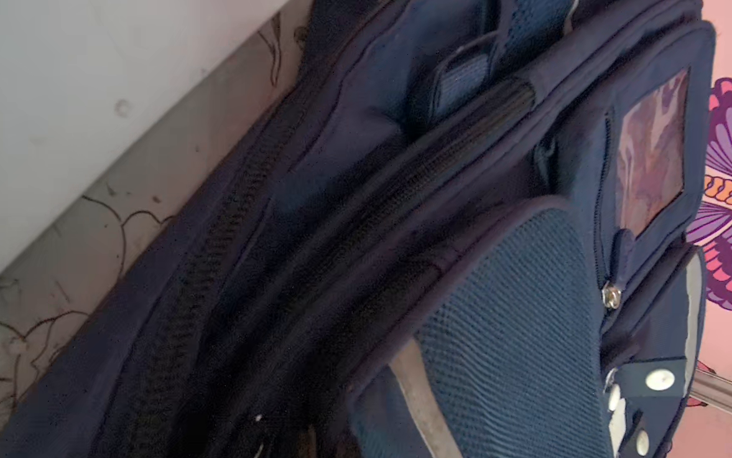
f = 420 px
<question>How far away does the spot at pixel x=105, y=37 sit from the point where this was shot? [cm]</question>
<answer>7.6 cm.</answer>
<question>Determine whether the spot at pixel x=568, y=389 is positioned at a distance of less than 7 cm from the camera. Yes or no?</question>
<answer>No.</answer>
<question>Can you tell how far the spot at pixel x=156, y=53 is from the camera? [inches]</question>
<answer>3.3 in.</answer>
